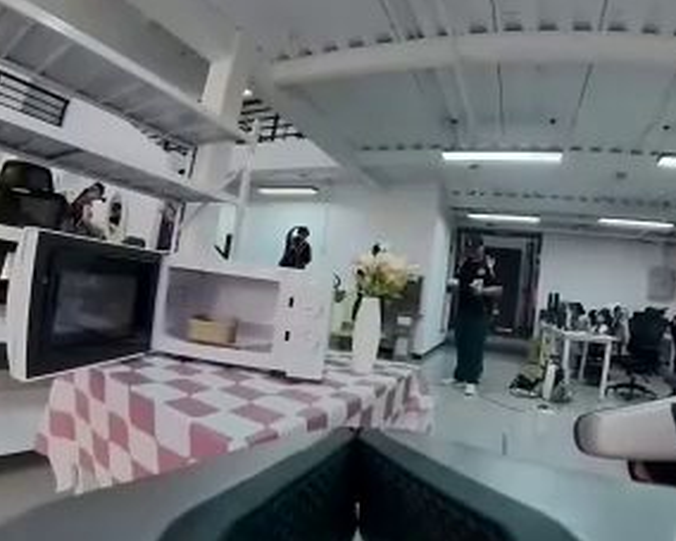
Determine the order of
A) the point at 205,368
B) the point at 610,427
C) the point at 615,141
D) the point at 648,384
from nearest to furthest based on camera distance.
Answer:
the point at 610,427, the point at 205,368, the point at 615,141, the point at 648,384

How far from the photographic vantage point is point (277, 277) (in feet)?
2.696

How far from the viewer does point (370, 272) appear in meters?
0.944

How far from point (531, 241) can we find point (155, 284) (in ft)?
17.736

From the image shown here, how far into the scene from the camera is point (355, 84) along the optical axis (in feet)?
10.311

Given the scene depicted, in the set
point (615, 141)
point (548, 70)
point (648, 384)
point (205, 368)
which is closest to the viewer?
point (205, 368)

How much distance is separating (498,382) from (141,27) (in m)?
6.285

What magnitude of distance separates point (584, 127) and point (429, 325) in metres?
3.216

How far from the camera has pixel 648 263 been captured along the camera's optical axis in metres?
4.402

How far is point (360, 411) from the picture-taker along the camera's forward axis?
2.481 ft

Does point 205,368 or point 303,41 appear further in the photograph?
point 303,41

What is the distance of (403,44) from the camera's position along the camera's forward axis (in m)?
2.398

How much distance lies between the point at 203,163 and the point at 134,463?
2.253m

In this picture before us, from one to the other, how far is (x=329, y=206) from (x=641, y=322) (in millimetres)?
4735

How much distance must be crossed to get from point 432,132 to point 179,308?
3.692 m

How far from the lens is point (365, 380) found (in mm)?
891

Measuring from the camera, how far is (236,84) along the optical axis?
2.584m

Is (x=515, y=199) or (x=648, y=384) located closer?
(x=648, y=384)

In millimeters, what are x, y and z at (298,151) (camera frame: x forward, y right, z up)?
(4953, -570, 1694)

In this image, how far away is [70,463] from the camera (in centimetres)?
69.7

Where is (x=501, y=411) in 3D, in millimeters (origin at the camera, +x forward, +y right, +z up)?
(3036, 1501, -1322)

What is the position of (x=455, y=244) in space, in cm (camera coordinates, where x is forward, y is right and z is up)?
(527.6, 179.0, 39.7)

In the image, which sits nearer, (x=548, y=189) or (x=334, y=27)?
(x=334, y=27)
